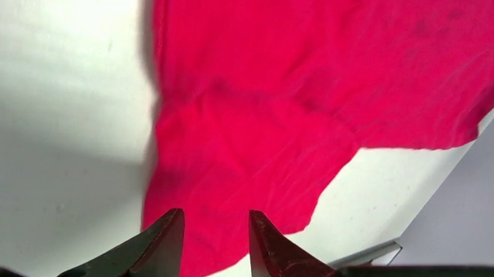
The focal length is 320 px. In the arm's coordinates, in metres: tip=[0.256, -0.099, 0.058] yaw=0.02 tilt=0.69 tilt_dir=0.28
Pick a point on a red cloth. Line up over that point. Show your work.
Red cloth: at (284, 76)
Where the gripper would land: (168, 171)
Gap right in the image ≈ 0.077 m
Gap up in the image ≈ 0.034 m
Image right, in the arm's axes = (cos(yaw), sin(yaw)) = (cos(0.02), sin(0.02)) = (1.000, 0.020)
Image up, in the arm's axes = (-sin(yaw), cos(yaw)) = (-0.020, 1.000)
Move = gap right × image right + gap up × image up = 0.077 × (1.000, 0.020) + 0.034 × (-0.020, 1.000) = (0.076, 0.036) m
Goal = tip + move = (0.256, -0.099) + (0.076, 0.036) = (0.332, -0.063) m
Distance to move = √(0.076² + 0.036²) = 0.084 m
Lined up before the move (within 0.02 m)? 0.084 ≥ 0.02, so no
